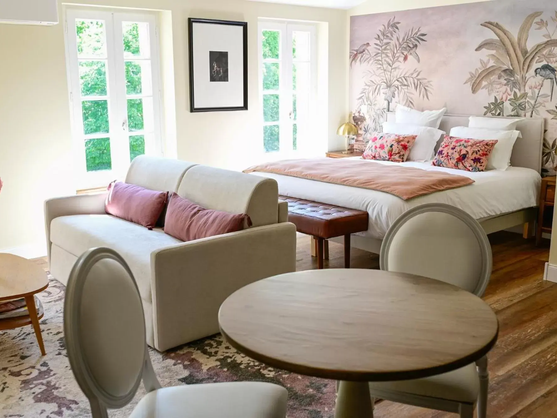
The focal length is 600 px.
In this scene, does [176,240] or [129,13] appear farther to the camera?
[129,13]

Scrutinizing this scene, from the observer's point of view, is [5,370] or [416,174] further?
[416,174]

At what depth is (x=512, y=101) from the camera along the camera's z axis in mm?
5405

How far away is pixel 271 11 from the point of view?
20.4ft

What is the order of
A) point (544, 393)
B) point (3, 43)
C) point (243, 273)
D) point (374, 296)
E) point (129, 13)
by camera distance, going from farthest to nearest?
point (129, 13)
point (3, 43)
point (243, 273)
point (544, 393)
point (374, 296)

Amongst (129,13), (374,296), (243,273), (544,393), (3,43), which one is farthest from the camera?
(129,13)

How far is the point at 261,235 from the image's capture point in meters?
3.31

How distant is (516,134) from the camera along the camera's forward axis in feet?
17.0

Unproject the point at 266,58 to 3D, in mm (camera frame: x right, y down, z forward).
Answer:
(-130, -1631, 6462)

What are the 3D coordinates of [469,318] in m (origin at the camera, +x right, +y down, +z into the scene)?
(0.55, 0.31, 1.71)

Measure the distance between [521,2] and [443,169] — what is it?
1.62 metres

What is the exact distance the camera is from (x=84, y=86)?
17.1ft

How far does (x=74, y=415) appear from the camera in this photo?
8.24 ft

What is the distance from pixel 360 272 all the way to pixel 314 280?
0.64 ft

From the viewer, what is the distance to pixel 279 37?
6539mm

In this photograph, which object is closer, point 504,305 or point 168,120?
point 504,305

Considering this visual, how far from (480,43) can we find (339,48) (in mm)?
1816

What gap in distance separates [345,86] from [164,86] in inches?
91.6

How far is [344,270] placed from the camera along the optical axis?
217 cm

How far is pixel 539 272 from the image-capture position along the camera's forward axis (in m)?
4.36

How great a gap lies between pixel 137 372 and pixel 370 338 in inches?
26.8

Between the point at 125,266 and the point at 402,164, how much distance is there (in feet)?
13.3

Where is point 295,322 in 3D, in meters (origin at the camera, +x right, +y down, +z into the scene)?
(0.05, 0.32, 1.69)
